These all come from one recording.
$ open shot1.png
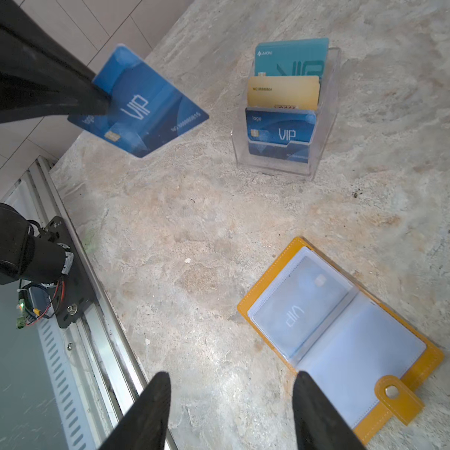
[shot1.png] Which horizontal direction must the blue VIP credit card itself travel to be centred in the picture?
Right.
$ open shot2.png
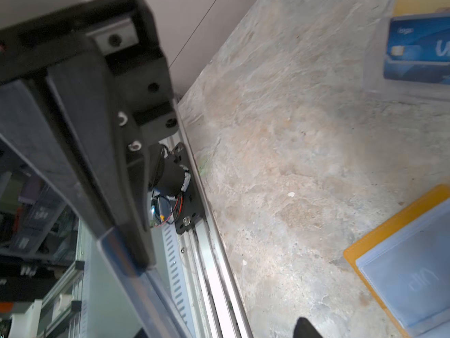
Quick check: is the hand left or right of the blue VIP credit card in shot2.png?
Left.
